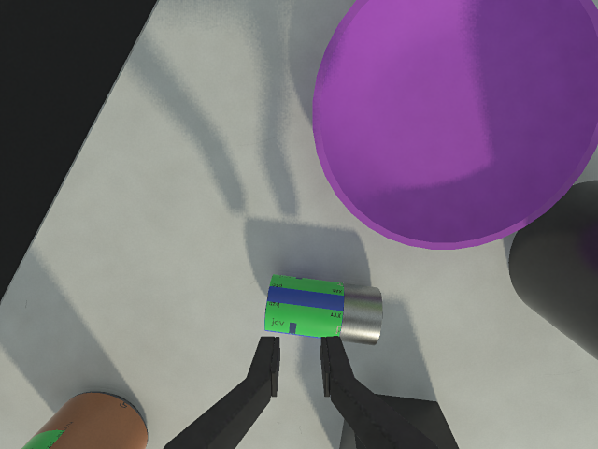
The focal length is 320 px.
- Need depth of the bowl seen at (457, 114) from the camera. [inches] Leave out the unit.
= 5.2
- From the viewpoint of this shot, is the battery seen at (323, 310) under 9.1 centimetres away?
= no
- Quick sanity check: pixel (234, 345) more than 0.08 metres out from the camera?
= yes
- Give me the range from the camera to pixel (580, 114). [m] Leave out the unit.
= 0.118
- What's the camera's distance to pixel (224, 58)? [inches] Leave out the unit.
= 5.3
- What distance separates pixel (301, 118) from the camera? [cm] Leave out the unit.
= 13.9
